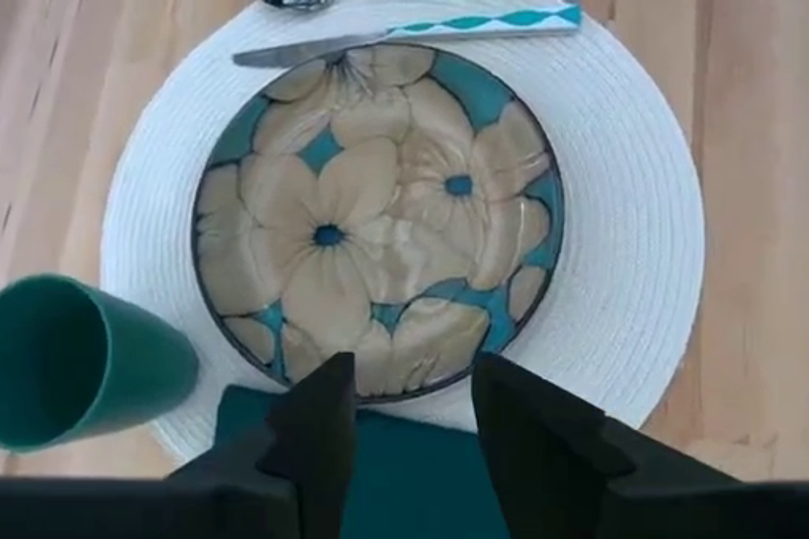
### The cup would end up on which side, right or left, if the picture were turned through 360°?
Left.

### To put the cup at the image centre by turning the camera, should the camera turn left or right?
Left.

